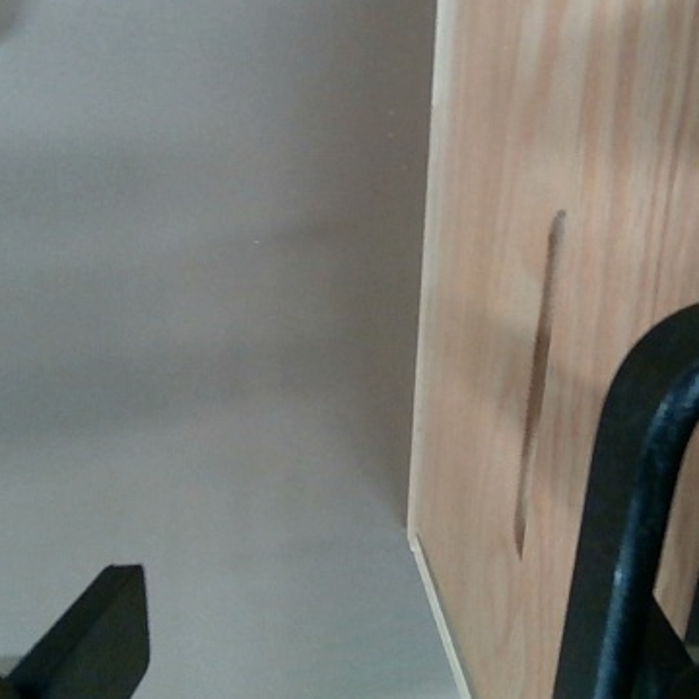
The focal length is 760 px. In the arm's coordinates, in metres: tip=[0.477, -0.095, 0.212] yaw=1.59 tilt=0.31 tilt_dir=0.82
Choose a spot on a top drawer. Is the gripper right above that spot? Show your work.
Top drawer: at (608, 111)
Spot straight below the gripper: (288, 245)
Error right in the picture ≈ 0.074 m
Error up in the picture ≈ 0.082 m
Picture right, in the arm's axes = (cos(yaw), sin(yaw)) = (cos(1.59), sin(1.59)) = (-0.019, 1.000)
Picture up, in the arm's axes = (-sin(yaw), cos(yaw)) = (-1.000, -0.019)
Move = error right × picture right + error up × picture up = 0.074 × (-0.019, 1.000) + 0.082 × (-1.000, -0.019) = (-0.083, 0.072) m
Goal = tip + move = (0.477, -0.095) + (-0.083, 0.072) = (0.394, -0.023) m
Length of the move = √((-0.083)² + 0.072²) = 0.110 m
Lined up (within 0.02 m)? 0.110 ≥ 0.02, so no
